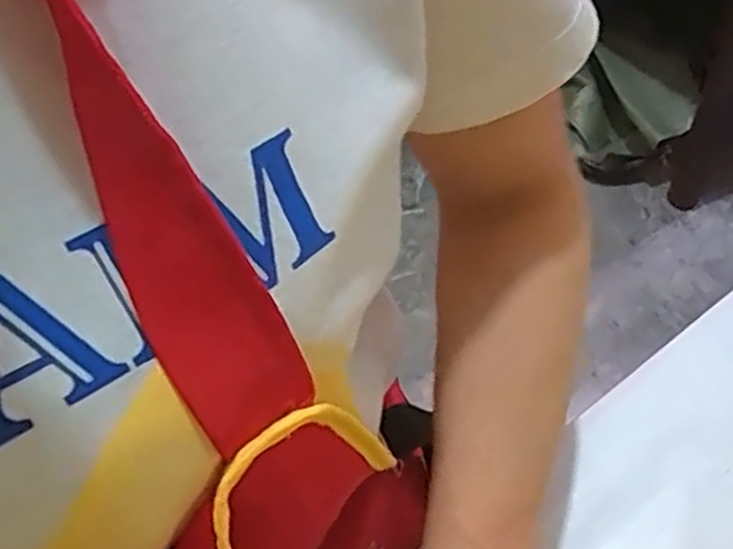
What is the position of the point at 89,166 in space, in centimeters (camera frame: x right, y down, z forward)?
(-5.3, -2.2, 16.1)

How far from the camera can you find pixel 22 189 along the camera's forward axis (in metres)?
0.158

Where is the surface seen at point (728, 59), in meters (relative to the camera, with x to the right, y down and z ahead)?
(0.838, -0.497, 1.632)

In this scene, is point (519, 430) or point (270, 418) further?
point (519, 430)

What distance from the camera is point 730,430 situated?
42.3cm

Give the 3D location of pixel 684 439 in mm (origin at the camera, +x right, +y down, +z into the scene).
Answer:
(179, 94, 419)

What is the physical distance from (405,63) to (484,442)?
169 millimetres

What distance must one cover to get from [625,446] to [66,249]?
1.108ft

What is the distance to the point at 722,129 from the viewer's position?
1.663 metres

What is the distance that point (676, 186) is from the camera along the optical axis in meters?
1.689

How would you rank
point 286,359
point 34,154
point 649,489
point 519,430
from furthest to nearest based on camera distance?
point 649,489 → point 519,430 → point 286,359 → point 34,154

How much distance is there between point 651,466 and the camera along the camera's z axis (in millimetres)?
410

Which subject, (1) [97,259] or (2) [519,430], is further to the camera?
(2) [519,430]

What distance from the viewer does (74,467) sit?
0.548 ft

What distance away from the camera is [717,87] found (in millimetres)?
1653

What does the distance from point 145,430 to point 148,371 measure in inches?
0.48

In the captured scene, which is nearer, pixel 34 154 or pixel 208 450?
pixel 34 154

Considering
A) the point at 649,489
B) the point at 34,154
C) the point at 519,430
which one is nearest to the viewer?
the point at 34,154

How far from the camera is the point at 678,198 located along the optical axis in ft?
5.539

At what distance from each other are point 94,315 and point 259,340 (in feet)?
0.106

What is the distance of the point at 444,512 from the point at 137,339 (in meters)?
0.179

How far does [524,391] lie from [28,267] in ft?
0.697

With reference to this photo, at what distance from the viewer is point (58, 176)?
0.160m
